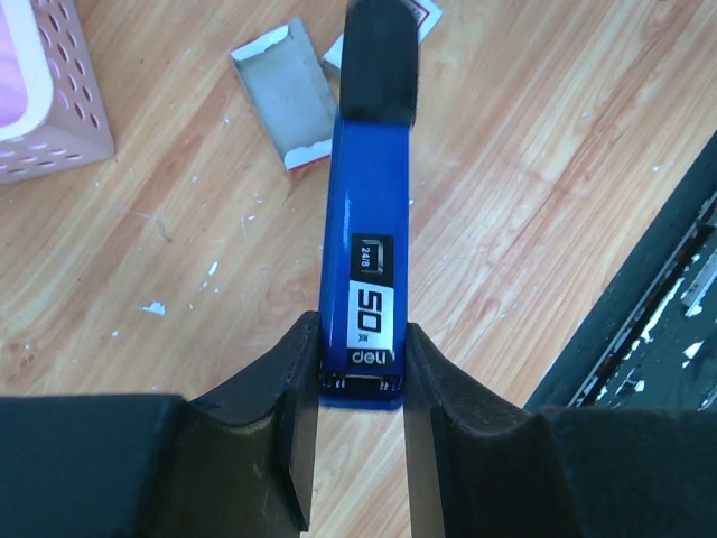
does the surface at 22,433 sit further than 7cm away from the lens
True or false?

false

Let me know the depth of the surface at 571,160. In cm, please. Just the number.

27.9

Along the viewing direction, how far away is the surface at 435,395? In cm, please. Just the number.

8.2

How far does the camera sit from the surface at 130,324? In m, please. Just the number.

0.261

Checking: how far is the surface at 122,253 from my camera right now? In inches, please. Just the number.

10.2

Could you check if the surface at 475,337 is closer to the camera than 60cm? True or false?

true

